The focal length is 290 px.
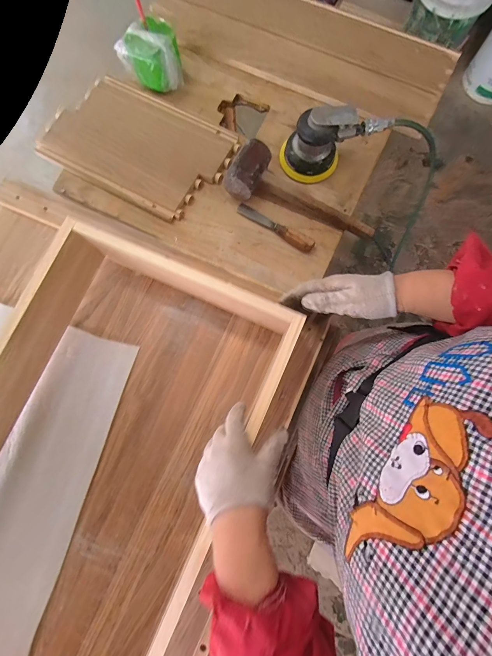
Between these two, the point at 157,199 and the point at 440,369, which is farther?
the point at 157,199

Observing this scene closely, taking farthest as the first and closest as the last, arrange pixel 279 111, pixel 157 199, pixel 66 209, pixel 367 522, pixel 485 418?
pixel 279 111 > pixel 157 199 > pixel 66 209 > pixel 367 522 > pixel 485 418

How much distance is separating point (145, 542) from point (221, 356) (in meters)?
0.309

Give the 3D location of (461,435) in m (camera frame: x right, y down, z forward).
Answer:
(0.130, 0.064, 0.174)

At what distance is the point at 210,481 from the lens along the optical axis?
32.0 cm

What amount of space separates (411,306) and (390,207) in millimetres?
1391

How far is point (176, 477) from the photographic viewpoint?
1.540ft

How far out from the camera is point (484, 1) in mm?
1521

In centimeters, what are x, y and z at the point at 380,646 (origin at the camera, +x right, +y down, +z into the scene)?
(7.4, 17.4, 15.8)

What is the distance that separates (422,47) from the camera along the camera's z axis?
2.186 ft

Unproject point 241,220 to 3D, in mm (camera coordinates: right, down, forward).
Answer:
(-9, -219, 590)

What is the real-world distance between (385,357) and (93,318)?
18.39 inches

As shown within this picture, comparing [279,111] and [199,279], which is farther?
[279,111]

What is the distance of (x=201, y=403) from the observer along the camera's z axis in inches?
19.17

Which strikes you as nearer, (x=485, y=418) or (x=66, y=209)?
(x=485, y=418)

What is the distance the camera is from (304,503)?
0.413 m

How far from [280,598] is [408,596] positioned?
0.153 m

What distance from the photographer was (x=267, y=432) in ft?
1.440

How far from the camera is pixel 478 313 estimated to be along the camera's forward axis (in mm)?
302

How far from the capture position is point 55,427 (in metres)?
0.485

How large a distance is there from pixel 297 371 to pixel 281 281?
0.188 m

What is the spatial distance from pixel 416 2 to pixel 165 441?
8.152 feet

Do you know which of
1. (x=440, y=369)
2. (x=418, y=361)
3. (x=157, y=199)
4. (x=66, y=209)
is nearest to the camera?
(x=440, y=369)
